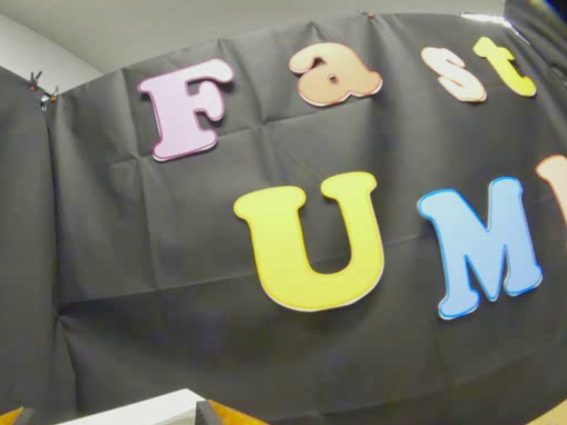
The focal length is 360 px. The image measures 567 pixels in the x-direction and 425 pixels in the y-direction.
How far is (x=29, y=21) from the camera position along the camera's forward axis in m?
1.827

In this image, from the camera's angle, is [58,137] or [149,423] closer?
[149,423]

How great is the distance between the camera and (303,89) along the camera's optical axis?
1.003 metres

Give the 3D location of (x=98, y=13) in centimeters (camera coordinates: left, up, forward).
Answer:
(112.5, 176.1, 204.5)

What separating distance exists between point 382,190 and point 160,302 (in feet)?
2.096

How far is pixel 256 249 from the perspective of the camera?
0.836 meters

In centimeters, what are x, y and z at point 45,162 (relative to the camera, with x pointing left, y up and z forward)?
(75.8, 21.1, 96.7)

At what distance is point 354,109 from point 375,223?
1.178 feet

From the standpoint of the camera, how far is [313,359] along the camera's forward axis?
0.764 meters

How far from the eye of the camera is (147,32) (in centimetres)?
240.4

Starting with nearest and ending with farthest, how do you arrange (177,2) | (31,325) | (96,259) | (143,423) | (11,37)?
(143,423) → (31,325) → (96,259) → (11,37) → (177,2)

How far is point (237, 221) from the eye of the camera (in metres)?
0.871

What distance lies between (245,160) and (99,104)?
0.585 meters

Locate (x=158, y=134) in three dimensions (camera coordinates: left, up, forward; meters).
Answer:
(0.351, 0.271, 0.989)

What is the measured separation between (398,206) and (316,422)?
1.965 ft

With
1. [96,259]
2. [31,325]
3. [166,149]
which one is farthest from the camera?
[166,149]

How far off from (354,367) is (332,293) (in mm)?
205

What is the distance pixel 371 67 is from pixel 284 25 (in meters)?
0.351

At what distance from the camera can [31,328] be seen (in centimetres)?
68.8

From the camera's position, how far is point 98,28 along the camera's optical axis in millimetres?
2188

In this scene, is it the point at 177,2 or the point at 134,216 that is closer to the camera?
the point at 134,216

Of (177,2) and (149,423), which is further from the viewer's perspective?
(177,2)

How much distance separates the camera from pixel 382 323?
780 millimetres
